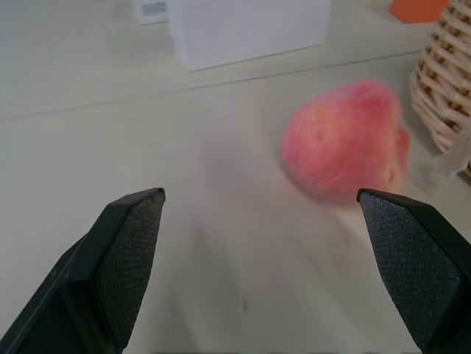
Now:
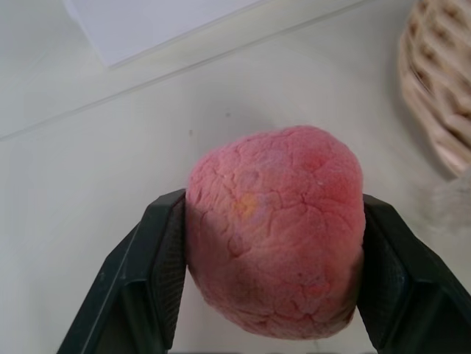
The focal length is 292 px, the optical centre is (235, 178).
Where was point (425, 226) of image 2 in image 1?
[426, 186]
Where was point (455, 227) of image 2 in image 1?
[448, 189]
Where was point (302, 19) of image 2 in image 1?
[339, 60]
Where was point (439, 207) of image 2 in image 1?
[437, 177]
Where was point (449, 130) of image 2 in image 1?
[446, 122]
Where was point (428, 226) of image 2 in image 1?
[428, 186]
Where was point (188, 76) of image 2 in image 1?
[251, 83]
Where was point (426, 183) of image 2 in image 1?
[428, 163]
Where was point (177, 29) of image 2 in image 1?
[245, 53]
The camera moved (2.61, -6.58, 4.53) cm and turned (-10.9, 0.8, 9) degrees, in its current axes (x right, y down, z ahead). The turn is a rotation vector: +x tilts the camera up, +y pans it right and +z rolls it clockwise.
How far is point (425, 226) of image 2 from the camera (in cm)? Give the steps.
Same point in image 1: (426, 186)
Lens distortion: small
Corrected for the turn = (426, 186) rotated by (10.9, -0.8, -9) degrees = (419, 100)
Parallax in y = 100 - 226 = -126 px
Pixels from centre = 100 - 178 = -78 px
Depth = (focal length × move down - pixels from centre × move ahead) / parallax = (292 × (-6.58) - (-78) × 4.53) / (-126) = (-1921.36 - (-353.34)) / (-126) = -1568.02 / (-126) = 12.4 cm
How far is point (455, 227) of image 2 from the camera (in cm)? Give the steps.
Same point in image 1: (448, 189)
Lens distortion: small
Corrected for the turn = (448, 189) rotated by (10.9, -0.8, -9) degrees = (441, 100)
Parallax in y = 100 - 227 = -127 px
Pixels from centre = 100 - 178 = -78 px
Depth = (focal length × move down - pixels from centre × move ahead) / parallax = (292 × (-6.58) - (-78) × 4.53) / (-127) = (-1921.36 - (-353.34)) / (-127) = -1568.02 / (-127) = 12.3 cm
